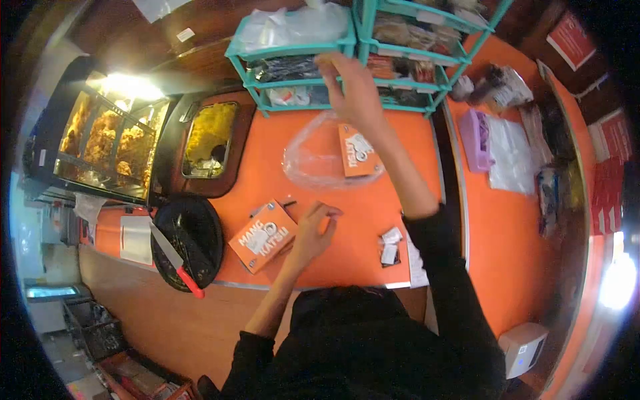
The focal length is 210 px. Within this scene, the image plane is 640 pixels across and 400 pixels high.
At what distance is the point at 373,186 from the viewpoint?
0.605 meters

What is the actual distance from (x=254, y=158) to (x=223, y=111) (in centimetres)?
22.9

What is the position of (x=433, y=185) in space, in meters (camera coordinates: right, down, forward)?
(0.377, -0.073, 0.632)

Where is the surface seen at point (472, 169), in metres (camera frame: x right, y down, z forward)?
(0.467, -0.119, 0.510)

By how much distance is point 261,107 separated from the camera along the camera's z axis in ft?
1.971

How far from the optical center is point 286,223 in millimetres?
498

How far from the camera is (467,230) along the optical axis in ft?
1.675

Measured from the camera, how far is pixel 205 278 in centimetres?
55.0

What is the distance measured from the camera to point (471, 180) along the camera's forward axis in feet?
1.692

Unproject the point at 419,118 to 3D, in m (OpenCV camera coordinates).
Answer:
(0.350, -0.326, 0.642)

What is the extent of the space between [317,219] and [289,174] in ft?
0.775

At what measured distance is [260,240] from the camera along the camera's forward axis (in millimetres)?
496

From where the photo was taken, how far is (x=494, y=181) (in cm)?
51.3

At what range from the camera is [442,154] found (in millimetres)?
1098
